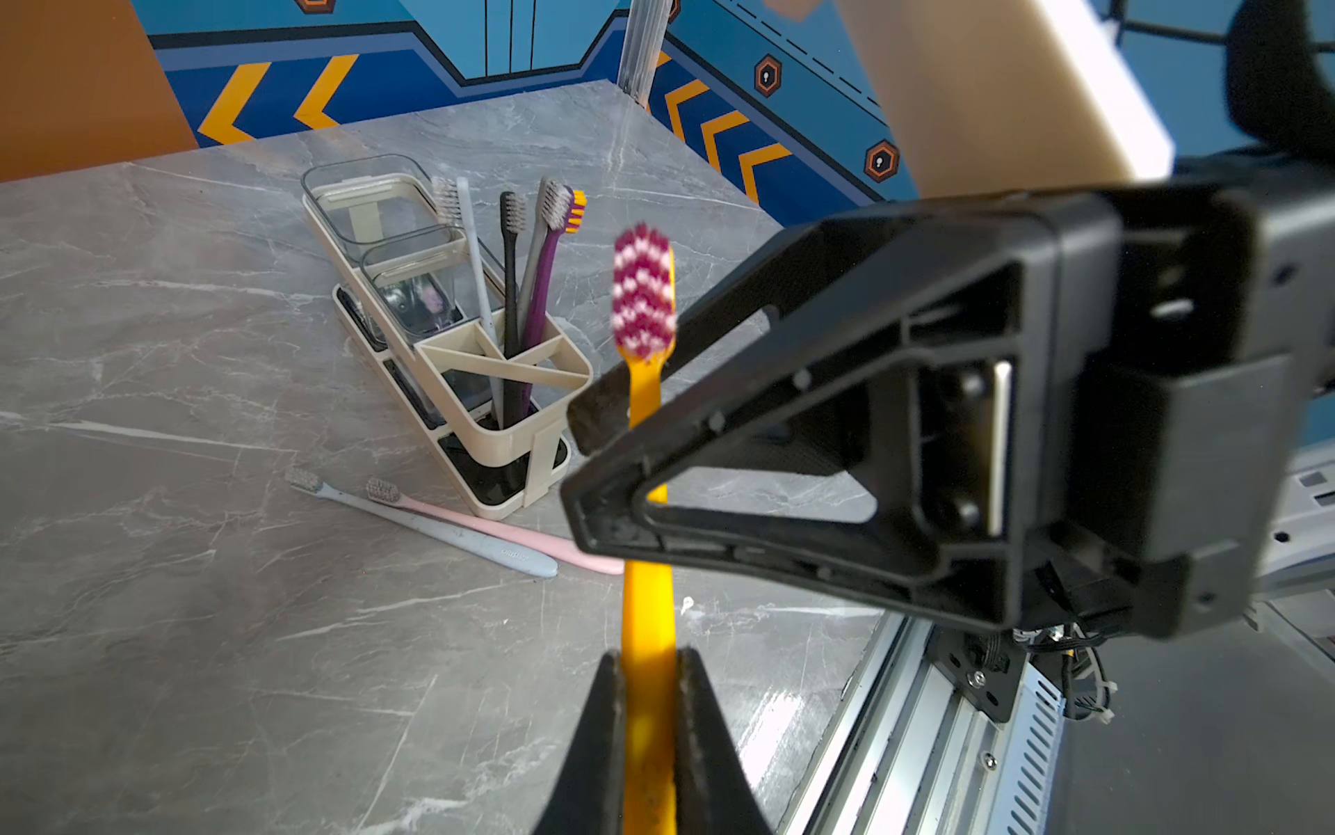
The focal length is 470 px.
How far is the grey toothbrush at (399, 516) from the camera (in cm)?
29.9
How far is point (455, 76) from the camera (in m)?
0.584
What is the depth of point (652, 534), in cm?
9.2
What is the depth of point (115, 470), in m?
0.287
